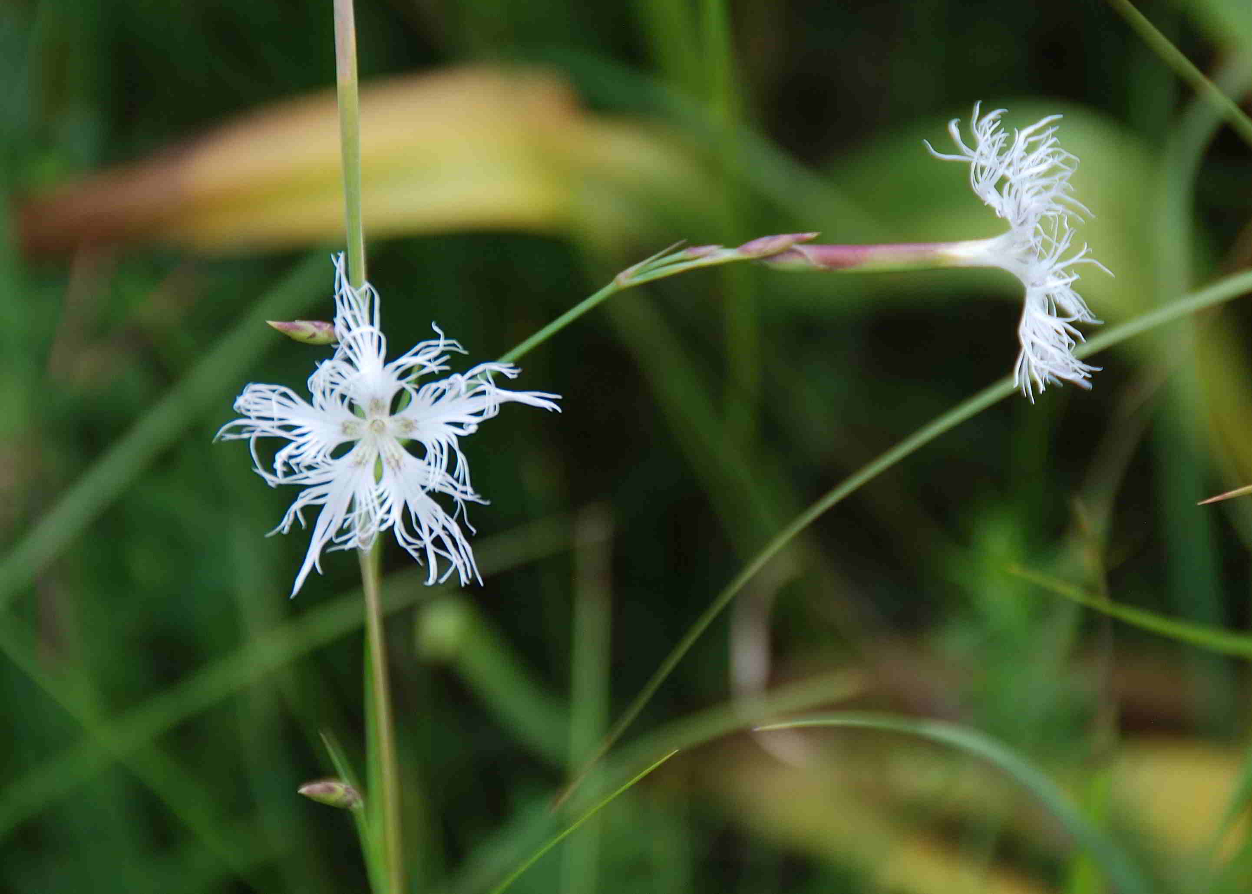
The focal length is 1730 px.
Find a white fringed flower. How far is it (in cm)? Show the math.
Location: (378, 440)
Edges: (336, 257), (464, 582)
Size in the image = √((464 − 336)² + (582 − 257)²) = 349 px
Physical size ≈ 3.4 cm
Depth = focal length × physical size ÷ size in the image = 1730 × 3.4 ÷ 349 = 16.9 cm
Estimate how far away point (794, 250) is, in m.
0.178
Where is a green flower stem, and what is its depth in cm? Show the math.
Location: (658, 271)
Edges: (500, 358), (815, 233)
Size in the image = √((815 − 500)² + (358 − 233)²) = 339 px
Physical size ≈ 3.3 cm
Depth = focal length × physical size ÷ size in the image = 1730 × 3.3 ÷ 339 = 16.8 cm
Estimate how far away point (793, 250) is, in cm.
17.8
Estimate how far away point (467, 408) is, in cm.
17.0
